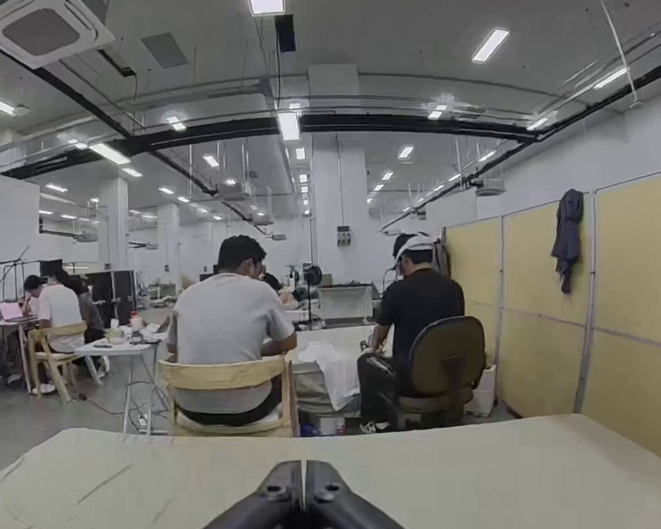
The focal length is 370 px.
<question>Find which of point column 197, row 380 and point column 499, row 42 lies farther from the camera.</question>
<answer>Point column 499, row 42.</answer>
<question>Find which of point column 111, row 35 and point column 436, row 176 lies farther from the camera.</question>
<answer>Point column 436, row 176.</answer>
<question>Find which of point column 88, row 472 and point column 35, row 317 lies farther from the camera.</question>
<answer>Point column 35, row 317.</answer>
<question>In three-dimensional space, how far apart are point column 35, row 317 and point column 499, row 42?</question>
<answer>Roughly 8.05 m.</answer>
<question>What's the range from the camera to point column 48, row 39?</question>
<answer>Roughly 2.23 m.</answer>
